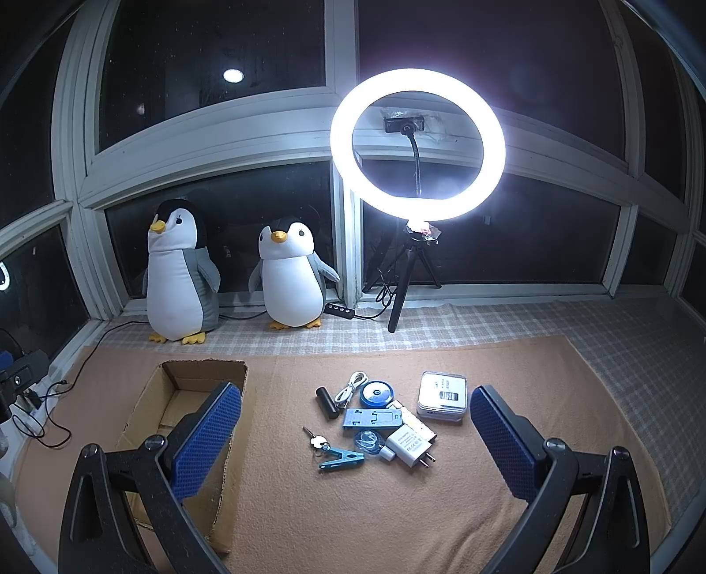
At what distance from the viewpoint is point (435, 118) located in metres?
0.391

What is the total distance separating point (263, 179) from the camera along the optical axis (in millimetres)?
509

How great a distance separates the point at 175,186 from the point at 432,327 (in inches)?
26.30

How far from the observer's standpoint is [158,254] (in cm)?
44.6

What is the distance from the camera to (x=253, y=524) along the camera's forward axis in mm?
222

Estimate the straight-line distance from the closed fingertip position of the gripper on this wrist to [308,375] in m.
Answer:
0.330

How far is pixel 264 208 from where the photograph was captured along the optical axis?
1.782ft

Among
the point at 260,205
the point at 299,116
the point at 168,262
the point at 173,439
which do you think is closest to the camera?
the point at 173,439

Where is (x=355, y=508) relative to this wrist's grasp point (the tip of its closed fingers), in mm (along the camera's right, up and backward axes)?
(0, -194, -120)

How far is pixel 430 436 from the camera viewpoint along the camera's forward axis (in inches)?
12.68

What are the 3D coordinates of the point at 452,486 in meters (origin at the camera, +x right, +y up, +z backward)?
(0.120, -0.220, -0.264)

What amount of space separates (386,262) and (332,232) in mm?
136

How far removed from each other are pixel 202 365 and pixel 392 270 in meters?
0.404

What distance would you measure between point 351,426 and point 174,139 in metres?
0.618

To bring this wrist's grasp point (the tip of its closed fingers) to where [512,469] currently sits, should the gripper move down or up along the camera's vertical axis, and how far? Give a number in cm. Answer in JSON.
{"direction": "down", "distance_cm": 1.8}

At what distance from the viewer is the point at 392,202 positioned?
0.432 meters

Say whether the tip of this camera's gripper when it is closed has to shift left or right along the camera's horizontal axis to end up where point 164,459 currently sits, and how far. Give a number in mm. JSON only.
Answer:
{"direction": "left", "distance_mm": 60}

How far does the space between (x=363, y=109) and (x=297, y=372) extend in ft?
1.382

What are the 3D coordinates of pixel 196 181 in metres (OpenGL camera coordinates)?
(-0.359, 0.283, -0.493)

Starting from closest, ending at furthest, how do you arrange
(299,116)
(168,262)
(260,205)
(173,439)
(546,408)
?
(173,439) < (546,408) < (299,116) < (168,262) < (260,205)

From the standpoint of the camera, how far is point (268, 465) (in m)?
0.295

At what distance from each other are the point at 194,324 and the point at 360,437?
0.414 m

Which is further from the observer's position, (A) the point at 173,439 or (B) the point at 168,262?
(B) the point at 168,262

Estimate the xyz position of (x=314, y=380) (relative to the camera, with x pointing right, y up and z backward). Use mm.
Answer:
(-65, -120, -429)

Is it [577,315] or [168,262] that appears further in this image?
[577,315]

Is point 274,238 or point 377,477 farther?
point 274,238

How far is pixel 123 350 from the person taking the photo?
47.0 centimetres
